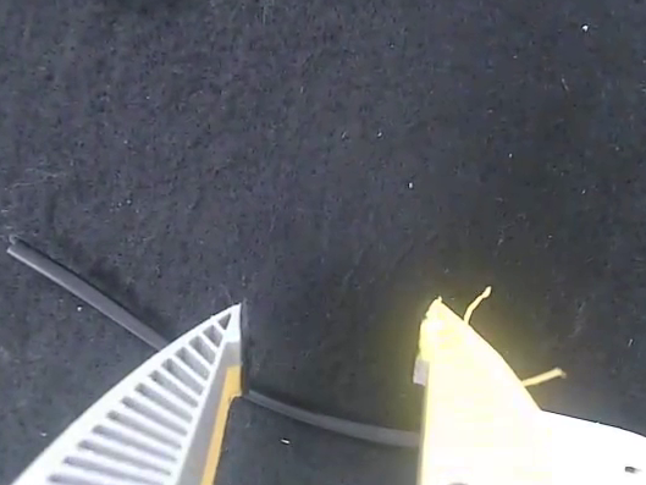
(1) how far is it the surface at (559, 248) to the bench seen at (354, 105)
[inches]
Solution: It's about 3.0 inches.
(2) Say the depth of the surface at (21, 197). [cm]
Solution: I'd say 14.9 centimeters.
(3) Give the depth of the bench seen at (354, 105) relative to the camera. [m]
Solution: Approximately 0.166 meters.
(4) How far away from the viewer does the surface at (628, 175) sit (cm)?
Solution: Its depth is about 17.9 centimeters.
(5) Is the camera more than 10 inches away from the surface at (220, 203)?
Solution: nope
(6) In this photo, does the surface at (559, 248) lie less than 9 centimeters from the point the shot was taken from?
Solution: nope
